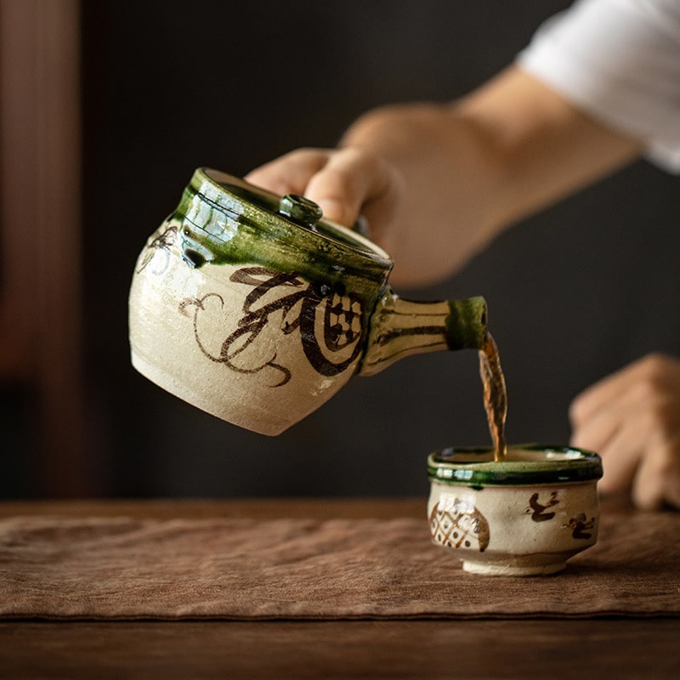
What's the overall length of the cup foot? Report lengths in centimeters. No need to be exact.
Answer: 4 cm
